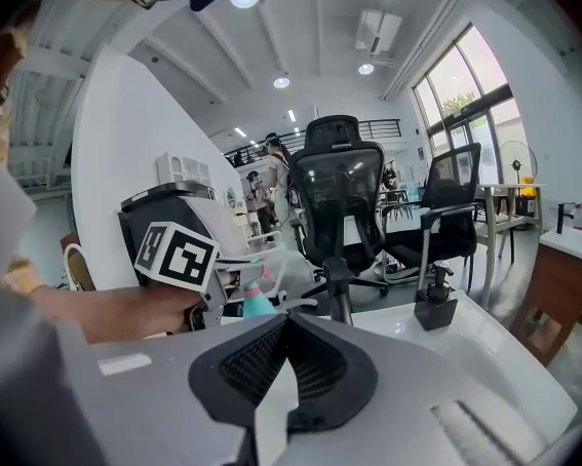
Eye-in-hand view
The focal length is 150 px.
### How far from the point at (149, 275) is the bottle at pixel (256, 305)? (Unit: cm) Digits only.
21

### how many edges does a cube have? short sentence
A cube has 12 edges.

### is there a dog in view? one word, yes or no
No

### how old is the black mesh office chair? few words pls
Can't tell from the photo.

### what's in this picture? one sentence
A bright, high-ceilinged workspace with black office chairs, a white table and large windows, where a hand at the left is by a device carrying a black-and-white marker cube.

